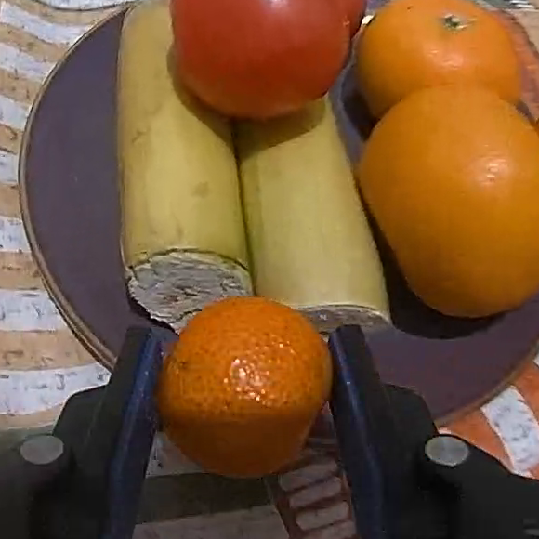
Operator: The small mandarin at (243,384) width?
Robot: 3.2 cm.
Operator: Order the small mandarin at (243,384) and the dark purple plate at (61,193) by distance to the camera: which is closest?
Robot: The small mandarin.
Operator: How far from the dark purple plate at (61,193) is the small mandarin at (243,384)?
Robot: 9.5 cm.
